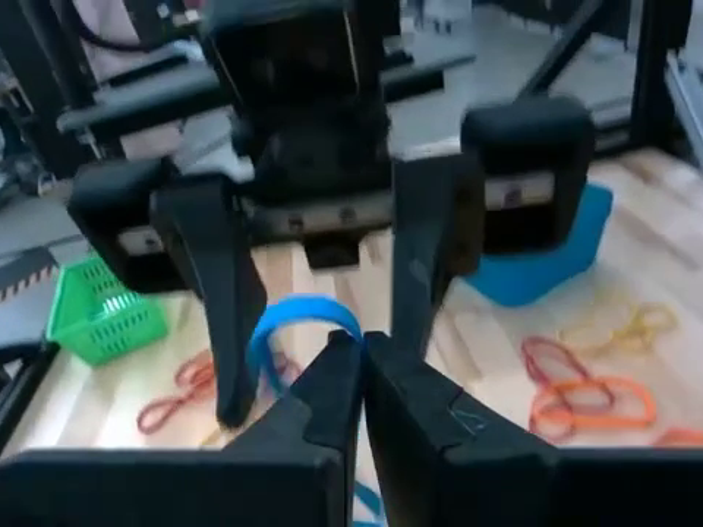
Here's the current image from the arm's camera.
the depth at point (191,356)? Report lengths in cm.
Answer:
45.1 cm
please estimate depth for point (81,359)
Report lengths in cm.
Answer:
45.3 cm
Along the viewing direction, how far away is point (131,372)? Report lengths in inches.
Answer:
17.6 in
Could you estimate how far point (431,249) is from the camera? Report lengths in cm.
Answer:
14.4 cm
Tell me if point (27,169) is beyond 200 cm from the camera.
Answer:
yes
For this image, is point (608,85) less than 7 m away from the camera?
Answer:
yes
